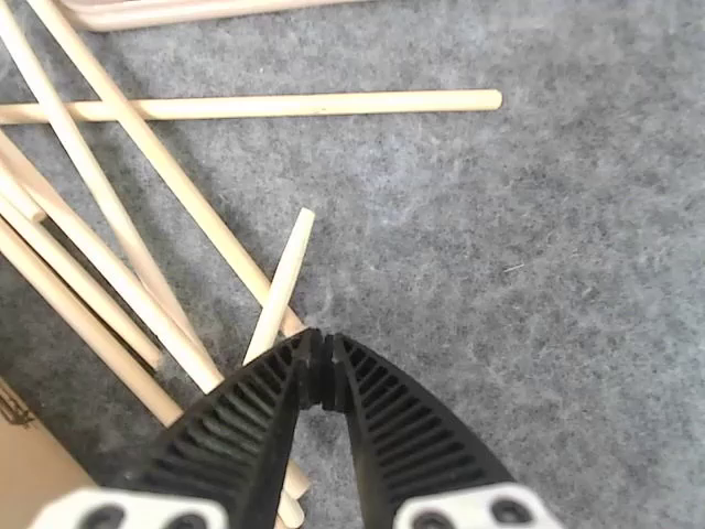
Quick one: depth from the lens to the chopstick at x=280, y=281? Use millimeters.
129 millimeters.
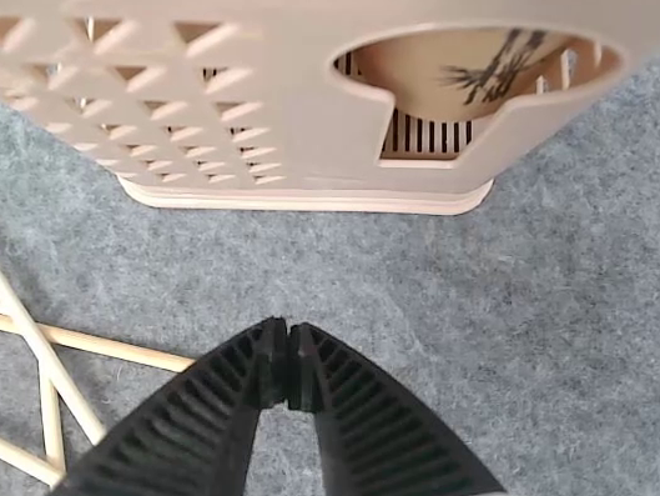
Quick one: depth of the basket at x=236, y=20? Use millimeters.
85 millimeters.
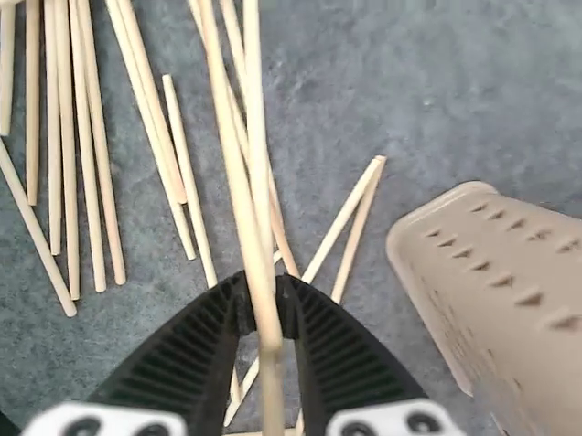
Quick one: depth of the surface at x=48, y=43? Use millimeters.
201 millimeters.
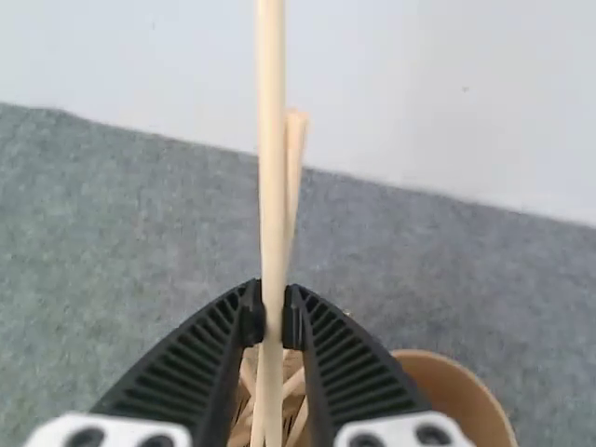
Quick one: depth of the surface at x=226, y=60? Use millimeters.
370 millimeters.
